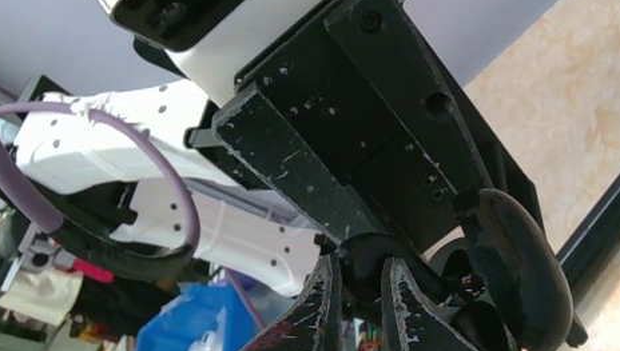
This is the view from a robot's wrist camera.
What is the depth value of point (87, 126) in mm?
about 418mm
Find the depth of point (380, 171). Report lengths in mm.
about 211mm
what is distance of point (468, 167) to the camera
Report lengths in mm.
about 171mm
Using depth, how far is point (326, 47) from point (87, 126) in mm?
about 276mm
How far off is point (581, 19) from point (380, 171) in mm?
about 531mm
